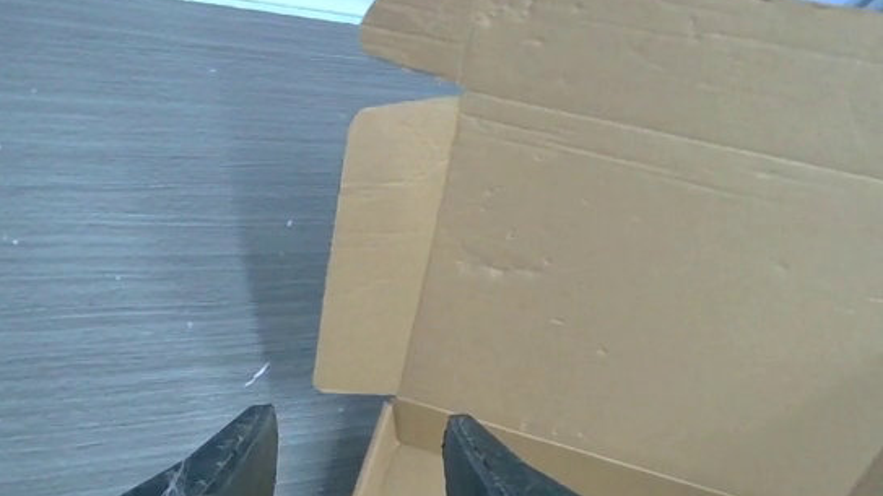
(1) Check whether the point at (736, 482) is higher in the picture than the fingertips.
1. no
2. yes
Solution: 1
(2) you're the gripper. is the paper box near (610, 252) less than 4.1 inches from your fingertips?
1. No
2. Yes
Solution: 1
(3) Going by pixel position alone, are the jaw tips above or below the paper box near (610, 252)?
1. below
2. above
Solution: 1
